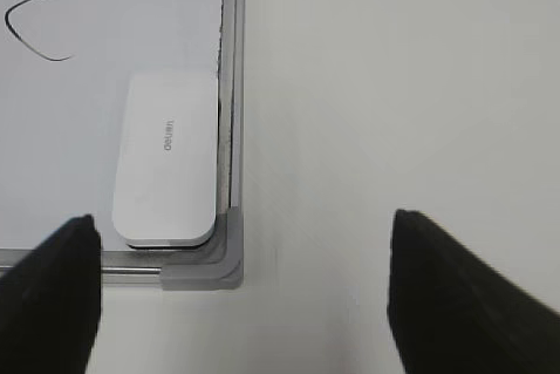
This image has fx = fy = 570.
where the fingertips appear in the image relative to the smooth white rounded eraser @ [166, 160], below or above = Below.
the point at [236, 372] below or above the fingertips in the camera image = Below.
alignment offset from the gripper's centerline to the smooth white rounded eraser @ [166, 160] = 49 millimeters to the left, then 106 millimeters down.
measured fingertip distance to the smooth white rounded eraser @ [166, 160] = 277 millimeters.
